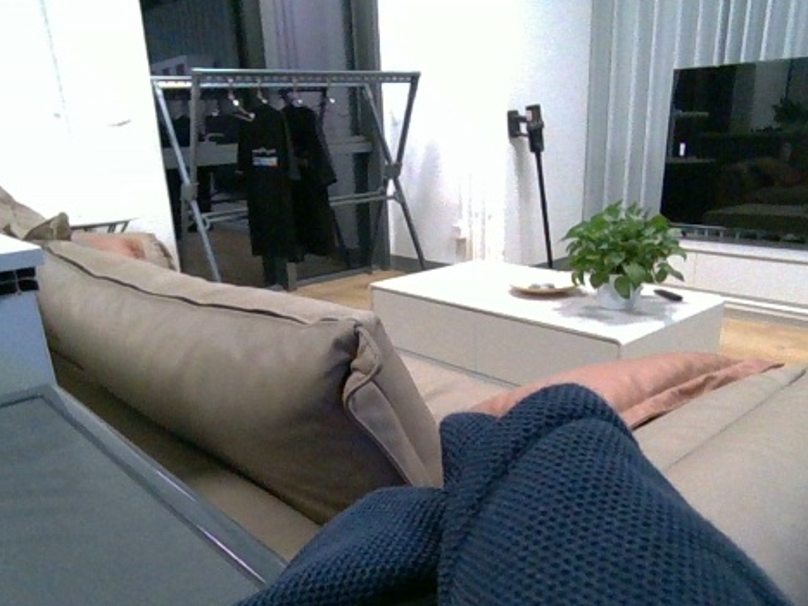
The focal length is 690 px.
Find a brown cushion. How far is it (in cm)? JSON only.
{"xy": [290, 385], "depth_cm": 61.4}
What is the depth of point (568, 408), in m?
0.08
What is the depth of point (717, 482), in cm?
66.3
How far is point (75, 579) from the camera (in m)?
0.35
